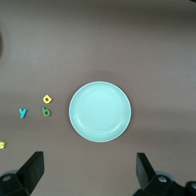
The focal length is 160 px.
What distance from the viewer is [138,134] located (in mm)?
534

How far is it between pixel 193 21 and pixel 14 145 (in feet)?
2.390

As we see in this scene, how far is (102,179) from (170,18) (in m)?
0.583

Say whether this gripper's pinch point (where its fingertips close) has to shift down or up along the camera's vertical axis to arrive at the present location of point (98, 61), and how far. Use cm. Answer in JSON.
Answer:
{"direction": "up", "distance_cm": 17.7}

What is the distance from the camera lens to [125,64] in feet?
1.668

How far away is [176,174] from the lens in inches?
21.37

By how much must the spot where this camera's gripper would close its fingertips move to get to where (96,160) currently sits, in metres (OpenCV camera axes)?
(0.002, 0.161, 0.392)

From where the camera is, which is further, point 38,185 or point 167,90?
point 38,185

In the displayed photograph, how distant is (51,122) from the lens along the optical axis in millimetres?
549

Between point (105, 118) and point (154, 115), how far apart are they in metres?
0.164

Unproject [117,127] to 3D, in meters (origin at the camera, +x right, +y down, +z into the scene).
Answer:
(0.066, 0.100, 0.526)

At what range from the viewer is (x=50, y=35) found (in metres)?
0.512

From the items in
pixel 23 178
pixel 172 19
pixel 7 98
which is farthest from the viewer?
pixel 7 98

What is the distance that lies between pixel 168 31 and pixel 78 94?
0.348 metres

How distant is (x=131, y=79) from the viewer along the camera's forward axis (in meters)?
0.513

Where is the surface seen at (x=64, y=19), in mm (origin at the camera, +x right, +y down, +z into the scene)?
(-106, -250, 503)

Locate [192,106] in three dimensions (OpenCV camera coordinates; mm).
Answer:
(312, 28, 511)

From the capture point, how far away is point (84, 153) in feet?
1.821

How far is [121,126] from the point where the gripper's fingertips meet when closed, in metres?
0.369

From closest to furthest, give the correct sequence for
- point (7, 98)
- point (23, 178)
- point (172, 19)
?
point (23, 178)
point (172, 19)
point (7, 98)

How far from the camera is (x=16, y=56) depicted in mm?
528

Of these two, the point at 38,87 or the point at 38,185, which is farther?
the point at 38,185

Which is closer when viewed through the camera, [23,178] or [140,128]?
[23,178]

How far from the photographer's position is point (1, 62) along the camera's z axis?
0.534 m

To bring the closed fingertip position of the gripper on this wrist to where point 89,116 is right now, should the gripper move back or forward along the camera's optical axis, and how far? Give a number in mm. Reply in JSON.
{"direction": "forward", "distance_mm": 367}

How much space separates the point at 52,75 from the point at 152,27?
35.6cm

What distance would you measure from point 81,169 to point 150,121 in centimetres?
29.6
